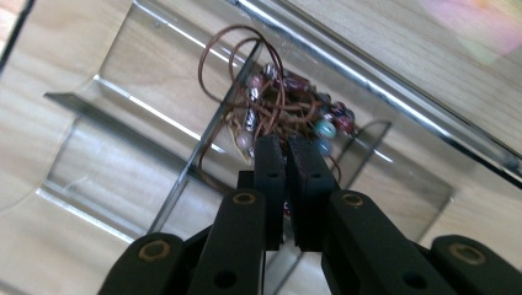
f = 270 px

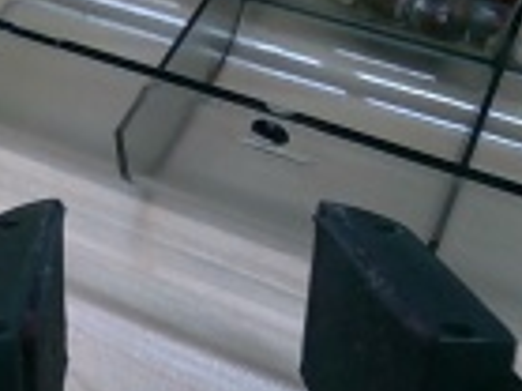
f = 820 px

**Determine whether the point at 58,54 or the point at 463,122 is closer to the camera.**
the point at 58,54

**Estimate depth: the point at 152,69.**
5.2 inches

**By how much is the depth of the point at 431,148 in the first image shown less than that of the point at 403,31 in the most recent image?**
2.9 inches

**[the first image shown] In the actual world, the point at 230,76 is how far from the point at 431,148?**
4.1 inches

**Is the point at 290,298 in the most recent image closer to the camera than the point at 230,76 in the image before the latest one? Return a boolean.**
false

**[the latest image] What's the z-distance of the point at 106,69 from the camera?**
5.4 inches

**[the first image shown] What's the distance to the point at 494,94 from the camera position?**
5.0 inches

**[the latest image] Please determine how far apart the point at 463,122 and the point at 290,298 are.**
2.4 inches

